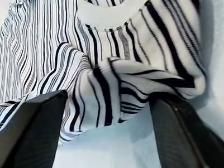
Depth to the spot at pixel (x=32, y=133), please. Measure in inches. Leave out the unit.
2.5
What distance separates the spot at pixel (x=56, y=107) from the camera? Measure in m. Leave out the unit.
0.080
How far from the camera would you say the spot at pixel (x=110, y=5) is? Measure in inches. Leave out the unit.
5.2
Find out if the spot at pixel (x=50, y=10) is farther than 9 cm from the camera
Yep
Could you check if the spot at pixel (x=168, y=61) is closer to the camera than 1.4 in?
Nope
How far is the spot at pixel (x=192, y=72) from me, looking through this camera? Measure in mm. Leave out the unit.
79
